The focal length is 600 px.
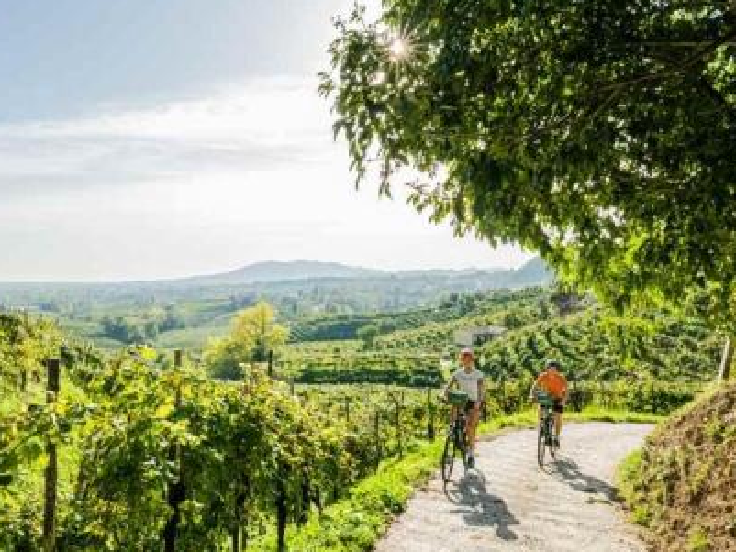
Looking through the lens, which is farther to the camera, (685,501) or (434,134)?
(685,501)

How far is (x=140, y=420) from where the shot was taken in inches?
188

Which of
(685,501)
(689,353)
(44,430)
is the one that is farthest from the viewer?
(689,353)

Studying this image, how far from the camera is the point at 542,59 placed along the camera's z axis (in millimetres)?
5381

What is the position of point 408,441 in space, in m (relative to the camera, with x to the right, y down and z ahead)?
(1.27, 5.40, 19.43)

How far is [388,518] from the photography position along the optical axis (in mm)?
9172

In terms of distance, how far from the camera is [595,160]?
5370 millimetres

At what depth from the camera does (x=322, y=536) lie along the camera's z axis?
836cm

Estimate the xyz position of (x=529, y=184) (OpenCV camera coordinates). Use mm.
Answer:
(1371, -783, 5250)

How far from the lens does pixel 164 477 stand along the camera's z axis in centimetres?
516

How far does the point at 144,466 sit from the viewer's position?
15.9 ft

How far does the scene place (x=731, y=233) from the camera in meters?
5.30

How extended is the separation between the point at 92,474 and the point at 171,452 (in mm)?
1407

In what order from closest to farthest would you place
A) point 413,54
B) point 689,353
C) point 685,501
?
point 413,54, point 685,501, point 689,353

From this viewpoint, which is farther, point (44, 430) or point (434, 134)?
point (434, 134)

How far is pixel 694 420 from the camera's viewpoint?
10761 millimetres

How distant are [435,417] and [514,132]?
22800mm

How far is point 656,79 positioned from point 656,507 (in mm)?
6950

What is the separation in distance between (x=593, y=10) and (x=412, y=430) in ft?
68.6

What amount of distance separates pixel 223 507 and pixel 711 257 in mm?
6172

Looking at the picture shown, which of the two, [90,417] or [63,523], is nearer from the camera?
[90,417]

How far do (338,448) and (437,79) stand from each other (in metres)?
8.91

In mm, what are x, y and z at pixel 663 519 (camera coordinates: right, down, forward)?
(4259, 3552, 8901)
